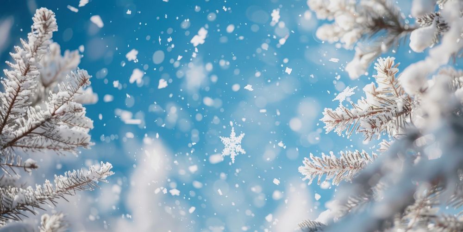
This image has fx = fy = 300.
does the spot at pixel (x=400, y=34) sit further than 85 centimeters away from the lens
Return a boolean.

False

Need depth of the snow-covered pine branch at (x=374, y=107) from the camera.

Approx. 49.8 centimeters

From the camera's point of view, is the spot at pixel (x=390, y=30) or the spot at pixel (x=405, y=185) farther away?

The spot at pixel (x=390, y=30)

i need the depth for the spot at pixel (x=449, y=157)

Approx. 27.9 centimeters

dist the spot at pixel (x=449, y=157) to the snow-covered pine branch at (x=374, y=107)?

Approx. 22.8 centimeters

